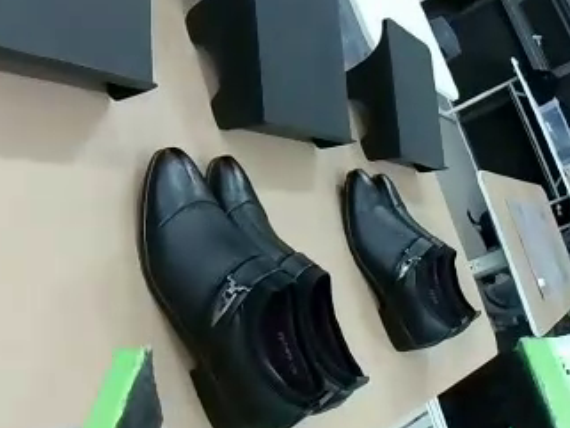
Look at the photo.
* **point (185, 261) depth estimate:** 53.6 centimetres
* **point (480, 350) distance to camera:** 115.3 centimetres
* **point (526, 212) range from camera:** 254.8 centimetres
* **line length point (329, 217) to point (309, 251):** 9.3 centimetres
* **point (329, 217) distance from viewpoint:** 86.6 centimetres
